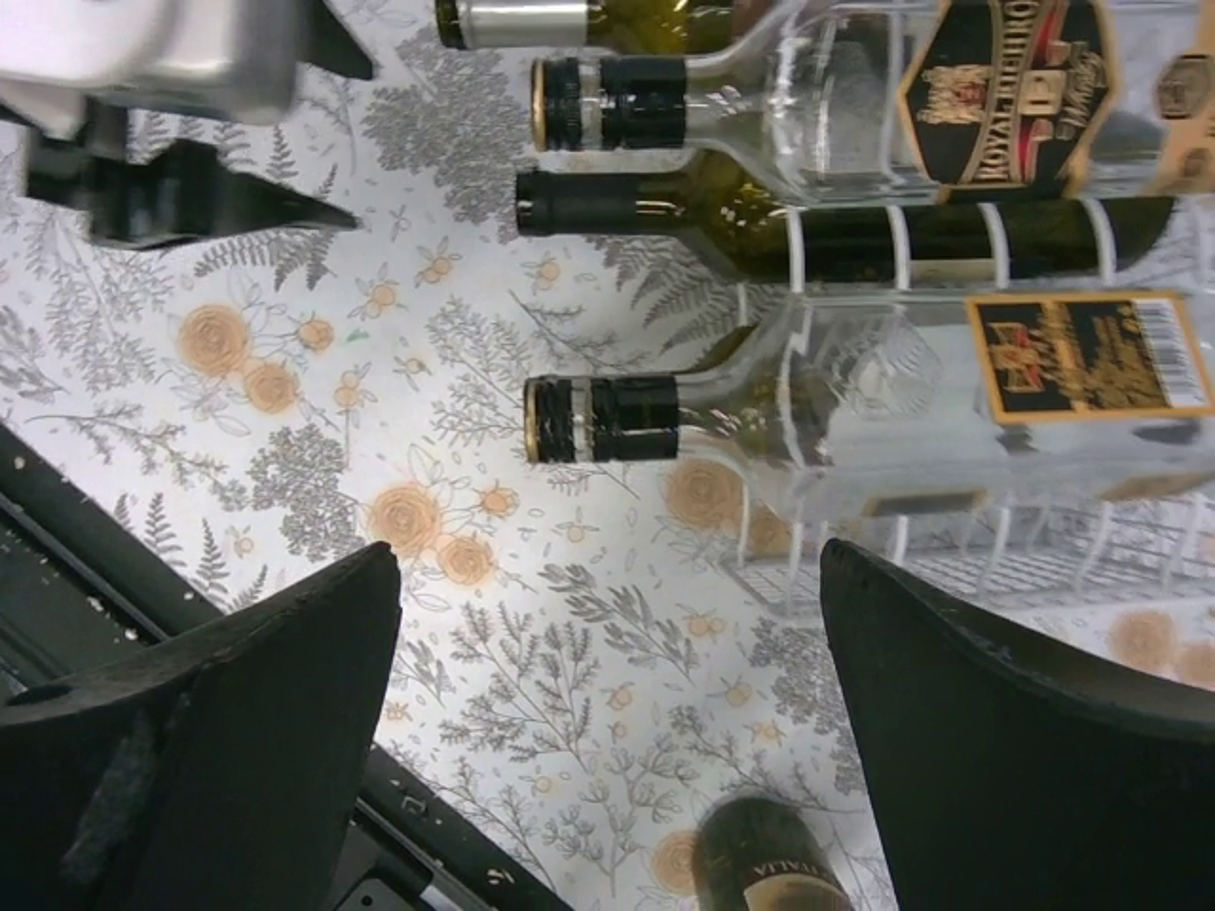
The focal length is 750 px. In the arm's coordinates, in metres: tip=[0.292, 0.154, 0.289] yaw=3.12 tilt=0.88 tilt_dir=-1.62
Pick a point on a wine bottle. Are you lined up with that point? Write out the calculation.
Wine bottle: pixel (756, 858)
Spot straight below the gripper: (595, 502)
Offset right in the image ≈ 0.079 m
Offset up in the image ≈ -0.176 m
Image right, in the arm's axes = (cos(yaw), sin(yaw)) = (cos(3.12), sin(3.12)) = (-1.000, 0.022)
Image up, in the arm's axes = (-sin(yaw), cos(yaw)) = (-0.022, -1.000)
Move = offset right × image right + offset up × image up = 0.079 × (-1.000, 0.022) + (-0.176) × (-0.022, -1.000) = (-0.075, 0.178) m
New position = tip + move = (0.292, 0.154) + (-0.075, 0.178) = (0.217, 0.332) m
Length of the move = √((-0.075)² + 0.178²) = 0.193 m
Lined up (within 0.02 m)? 0.193 ≥ 0.02, so no
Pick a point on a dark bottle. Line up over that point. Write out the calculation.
Dark bottle: pixel (686, 33)
Spot straight below the gripper: (595, 502)
Offset right in the image ≈ 0.040 m
Offset up in the image ≈ 0.213 m
Image right, in the arm's axes = (cos(yaw), sin(yaw)) = (cos(3.12), sin(3.12)) = (-1.000, 0.022)
Image up, in the arm's axes = (-sin(yaw), cos(yaw)) = (-0.022, -1.000)
Move = offset right × image right + offset up × image up = 0.040 × (-1.000, 0.022) + 0.213 × (-0.022, -1.000) = (-0.045, -0.212) m
New position = tip + move = (0.292, 0.154) + (-0.045, -0.212) = (0.247, -0.058) m
Length of the move = √((-0.045)² + (-0.212)²) = 0.217 m
Already lined up (within 0.02 m)? 0.217 ≥ 0.02, so no
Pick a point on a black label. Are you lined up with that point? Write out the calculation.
Black label: pixel (1007, 95)
Spot straight below the gripper: (595, 502)
Offset right in the image ≈ 0.126 m
Offset up in the image ≈ 0.133 m
Image right, in the arm's axes = (cos(yaw), sin(yaw)) = (cos(3.12), sin(3.12)) = (-1.000, 0.022)
Image up, in the arm's axes = (-sin(yaw), cos(yaw)) = (-0.022, -1.000)
Move = offset right × image right + offset up × image up = 0.126 × (-1.000, 0.022) + 0.133 × (-0.022, -1.000) = (-0.129, -0.130) m
New position = tip + move = (0.292, 0.154) + (-0.129, -0.130) = (0.163, 0.024) m
Length of the move = √((-0.129)² + (-0.130)²) = 0.183 m
Lined up (within 0.02 m)? 0.183 ≥ 0.02, so no
